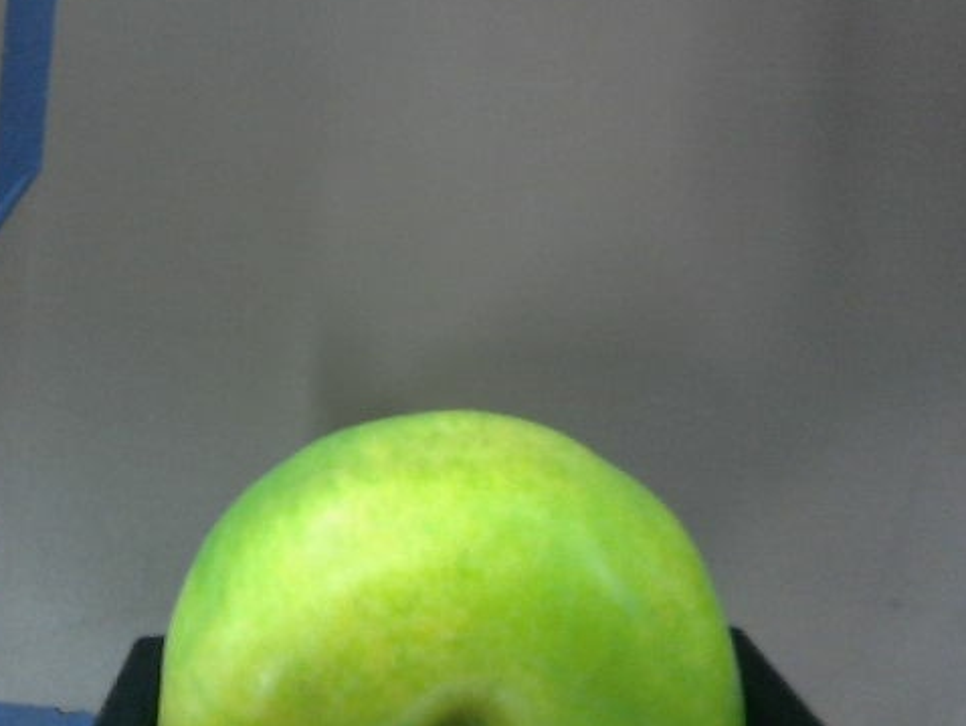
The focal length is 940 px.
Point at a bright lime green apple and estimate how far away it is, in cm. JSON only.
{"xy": [443, 613], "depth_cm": 11.4}
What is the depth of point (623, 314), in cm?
19.4
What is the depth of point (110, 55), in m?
0.192
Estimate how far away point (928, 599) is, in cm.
19.7
